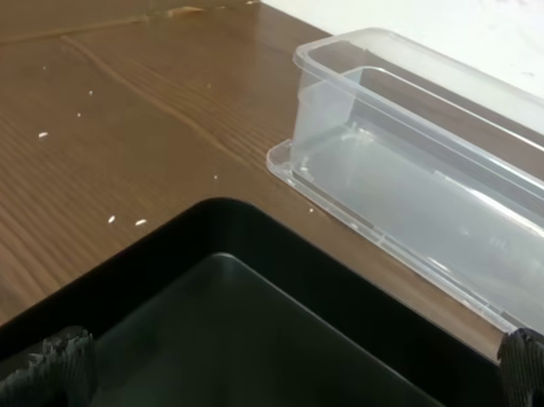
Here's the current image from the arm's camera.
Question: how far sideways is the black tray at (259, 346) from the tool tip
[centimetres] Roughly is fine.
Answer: 2 cm to the left.

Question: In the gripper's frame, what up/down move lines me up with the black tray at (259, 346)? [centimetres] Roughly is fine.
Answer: 11 cm down.

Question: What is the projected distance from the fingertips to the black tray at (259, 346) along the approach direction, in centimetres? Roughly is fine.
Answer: Approx. 11 cm.

